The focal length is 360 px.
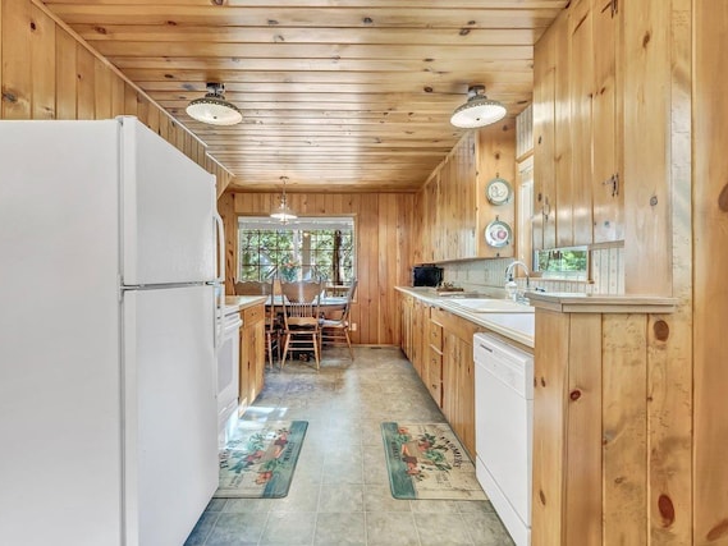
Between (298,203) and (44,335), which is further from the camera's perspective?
(298,203)

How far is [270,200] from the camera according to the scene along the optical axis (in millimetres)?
5307

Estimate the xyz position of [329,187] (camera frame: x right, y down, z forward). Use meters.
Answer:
(-0.50, -1.22, 5.04)

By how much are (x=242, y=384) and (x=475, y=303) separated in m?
1.85

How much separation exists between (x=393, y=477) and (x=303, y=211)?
4.07m

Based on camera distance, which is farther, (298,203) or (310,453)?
(298,203)

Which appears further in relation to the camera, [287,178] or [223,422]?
[287,178]

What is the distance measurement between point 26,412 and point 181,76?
1872mm

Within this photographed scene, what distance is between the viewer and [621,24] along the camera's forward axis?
1233mm

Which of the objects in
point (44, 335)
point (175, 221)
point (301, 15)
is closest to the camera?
point (44, 335)

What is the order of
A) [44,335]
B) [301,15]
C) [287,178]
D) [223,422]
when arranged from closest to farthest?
[44,335]
[301,15]
[223,422]
[287,178]

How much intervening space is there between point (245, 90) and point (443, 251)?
247cm

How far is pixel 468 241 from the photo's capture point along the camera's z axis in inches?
118

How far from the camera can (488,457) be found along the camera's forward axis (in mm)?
1714

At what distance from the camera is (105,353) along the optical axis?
39.4 inches

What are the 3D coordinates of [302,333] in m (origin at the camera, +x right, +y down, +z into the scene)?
(-0.73, 0.71, 4.15)

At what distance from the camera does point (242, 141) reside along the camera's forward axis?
3169 millimetres

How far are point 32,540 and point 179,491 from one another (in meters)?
0.41

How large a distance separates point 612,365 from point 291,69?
6.61 ft

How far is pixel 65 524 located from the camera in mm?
998

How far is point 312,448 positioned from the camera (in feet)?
7.43

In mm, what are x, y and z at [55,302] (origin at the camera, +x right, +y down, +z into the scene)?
(-886, 84, 986)

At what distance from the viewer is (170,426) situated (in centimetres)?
123
